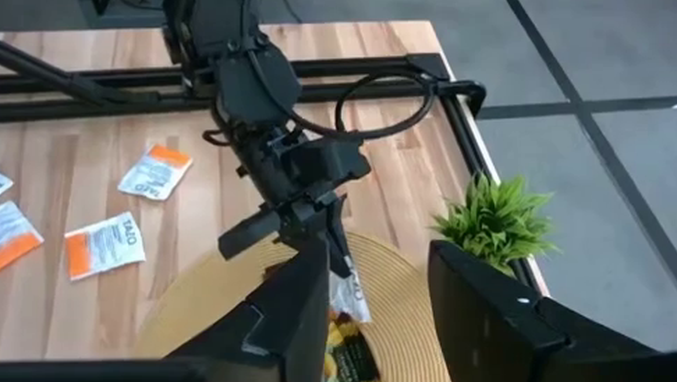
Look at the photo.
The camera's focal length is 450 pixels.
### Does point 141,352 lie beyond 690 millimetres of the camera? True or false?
false

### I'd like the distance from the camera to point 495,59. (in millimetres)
It's roughly 2110 millimetres from the lens.

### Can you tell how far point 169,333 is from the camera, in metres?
0.494 metres.

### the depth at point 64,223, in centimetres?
Around 55.0 centimetres.

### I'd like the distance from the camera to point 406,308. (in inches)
I'd estimate 21.1 inches.

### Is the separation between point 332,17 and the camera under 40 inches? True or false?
false

